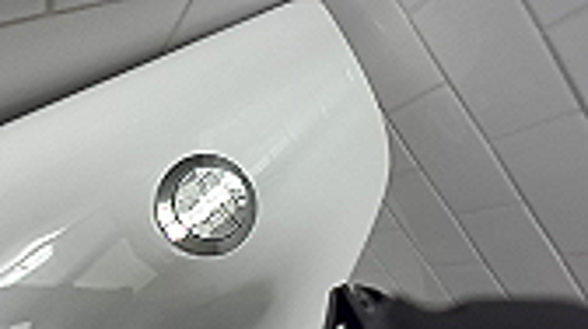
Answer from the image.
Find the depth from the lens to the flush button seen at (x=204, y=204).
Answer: about 17.6 cm
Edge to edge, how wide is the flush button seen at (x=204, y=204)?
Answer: about 5.5 cm
